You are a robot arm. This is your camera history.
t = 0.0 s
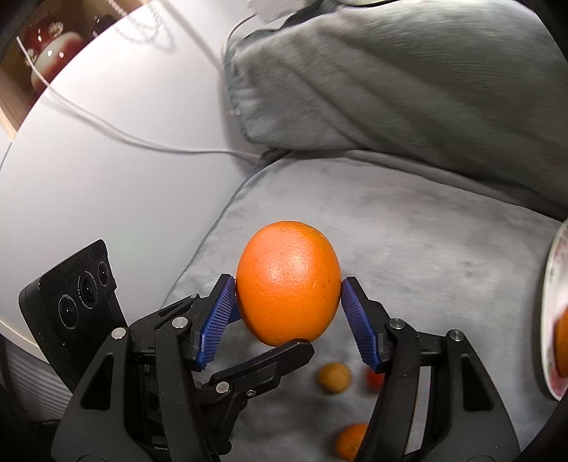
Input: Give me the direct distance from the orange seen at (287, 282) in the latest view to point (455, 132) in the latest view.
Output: 19.2 centimeters
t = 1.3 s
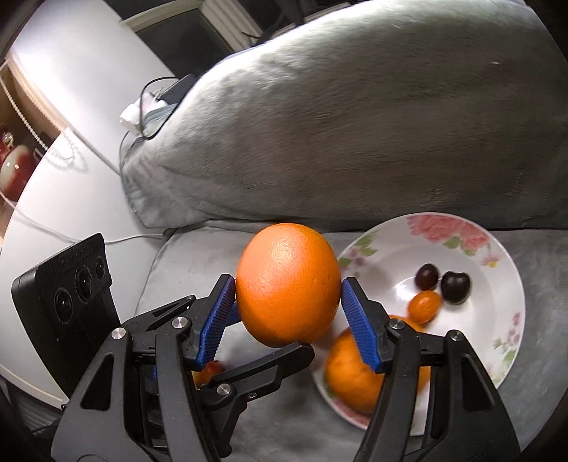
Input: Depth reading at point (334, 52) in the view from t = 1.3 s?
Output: 8.8 centimeters
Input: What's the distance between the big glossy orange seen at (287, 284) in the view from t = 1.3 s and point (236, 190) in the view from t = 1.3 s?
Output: 14.7 centimeters
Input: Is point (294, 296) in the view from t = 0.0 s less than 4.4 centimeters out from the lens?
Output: No
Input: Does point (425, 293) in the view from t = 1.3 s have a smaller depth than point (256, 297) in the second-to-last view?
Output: No
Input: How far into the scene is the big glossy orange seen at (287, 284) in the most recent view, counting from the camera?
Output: 10.3 centimeters
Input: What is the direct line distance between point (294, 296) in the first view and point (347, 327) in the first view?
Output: 11.1 centimeters
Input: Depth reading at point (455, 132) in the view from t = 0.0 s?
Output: 14.1 centimeters
